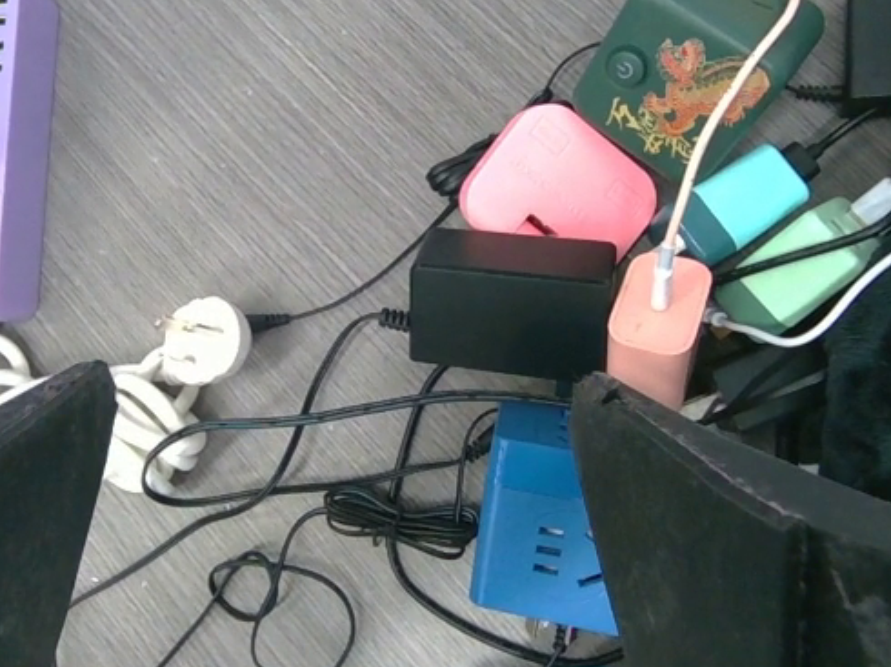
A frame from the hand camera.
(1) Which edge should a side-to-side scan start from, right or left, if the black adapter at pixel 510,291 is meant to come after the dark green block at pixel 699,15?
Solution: right
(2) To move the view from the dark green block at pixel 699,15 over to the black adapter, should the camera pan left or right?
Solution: left
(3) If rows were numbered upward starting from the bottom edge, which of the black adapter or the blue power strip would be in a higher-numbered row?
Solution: the black adapter
